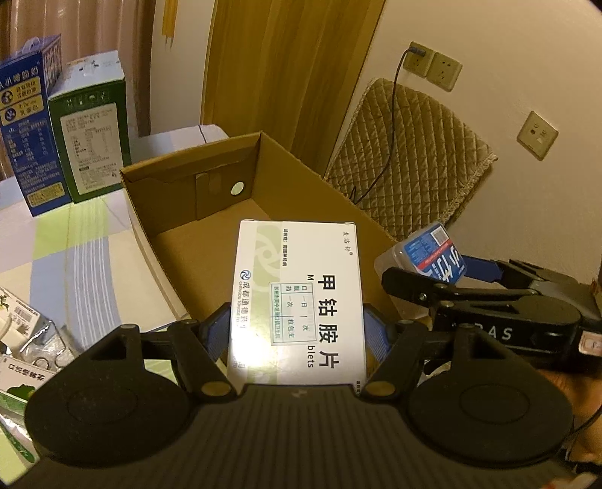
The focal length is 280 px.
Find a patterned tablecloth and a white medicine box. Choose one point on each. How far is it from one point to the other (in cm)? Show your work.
Patterned tablecloth: at (87, 241), depth ≈ 30.4 cm
White medicine box: at (301, 301), depth ≈ 12.3 cm
Offset across the image ≈ 29.7 cm
Depth offset = 30.4 - 12.3 = 18.1 cm
Total distance = √(offset across the image² + depth offset²) = √(29.7² + 18.1²) = 34.8 cm
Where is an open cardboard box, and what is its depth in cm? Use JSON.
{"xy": [211, 226], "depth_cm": 37.6}
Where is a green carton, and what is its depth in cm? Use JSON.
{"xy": [94, 132], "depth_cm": 28.7}
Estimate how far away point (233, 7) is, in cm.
42.8
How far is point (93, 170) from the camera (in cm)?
32.5
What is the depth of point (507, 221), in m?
0.54
